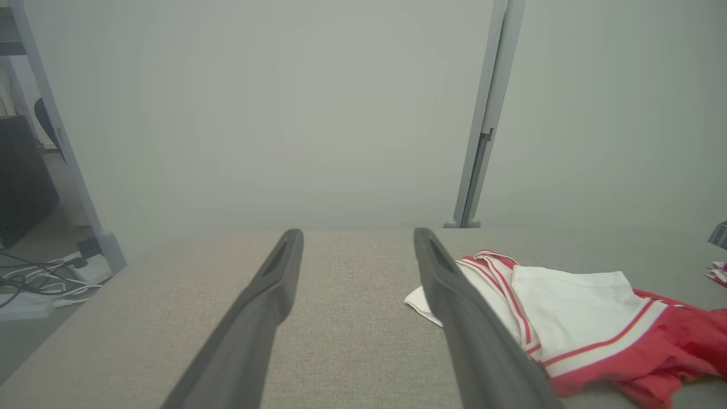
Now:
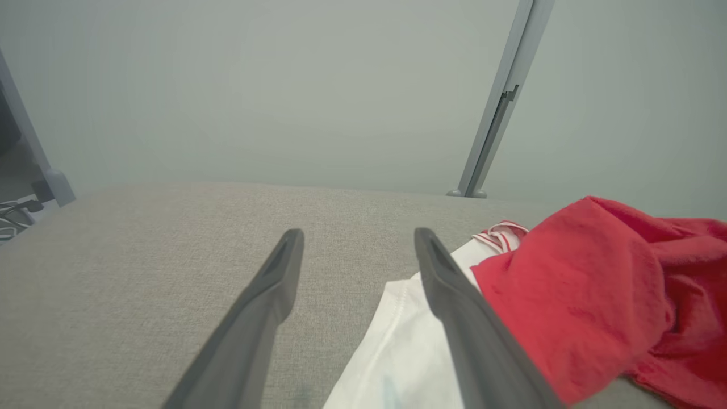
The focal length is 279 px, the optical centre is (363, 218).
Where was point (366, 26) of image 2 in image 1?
[360, 98]
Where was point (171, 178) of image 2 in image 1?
[204, 231]
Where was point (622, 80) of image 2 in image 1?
[584, 115]
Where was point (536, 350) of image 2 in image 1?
hidden
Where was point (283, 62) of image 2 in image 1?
[295, 131]
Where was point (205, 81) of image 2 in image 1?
[233, 151]
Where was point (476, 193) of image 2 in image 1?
[470, 222]
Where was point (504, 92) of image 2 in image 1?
[482, 133]
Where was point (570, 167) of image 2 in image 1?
[552, 192]
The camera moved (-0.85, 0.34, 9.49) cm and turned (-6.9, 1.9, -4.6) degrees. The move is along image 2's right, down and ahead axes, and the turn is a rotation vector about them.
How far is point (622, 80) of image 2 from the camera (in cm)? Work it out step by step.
In image 1: (584, 115)
Lens distortion: too large to triangulate
Estimated depth ≈ 61.2 cm
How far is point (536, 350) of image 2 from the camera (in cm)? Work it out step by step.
In image 1: hidden, so can't triangulate
Estimated depth ≈ 15.7 cm
